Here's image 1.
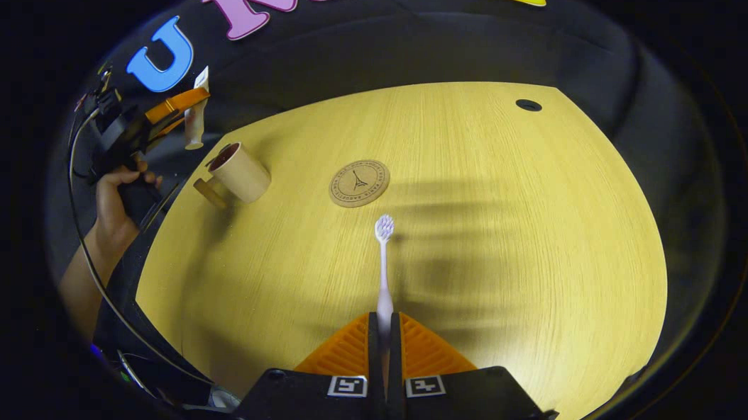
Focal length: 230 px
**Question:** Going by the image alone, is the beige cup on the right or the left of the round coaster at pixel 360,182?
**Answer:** left

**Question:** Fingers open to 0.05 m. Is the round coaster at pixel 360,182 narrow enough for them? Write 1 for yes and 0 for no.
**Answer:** 0

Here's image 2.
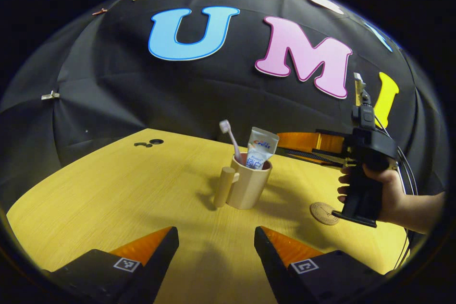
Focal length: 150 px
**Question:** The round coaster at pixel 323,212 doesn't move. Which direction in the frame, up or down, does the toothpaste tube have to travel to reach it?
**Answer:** down

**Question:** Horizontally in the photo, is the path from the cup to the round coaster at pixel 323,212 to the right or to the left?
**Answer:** right

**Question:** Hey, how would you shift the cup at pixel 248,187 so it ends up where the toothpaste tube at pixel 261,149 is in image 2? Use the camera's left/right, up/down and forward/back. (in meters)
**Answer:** 0.018 right / 0.074 up / 0.016 back

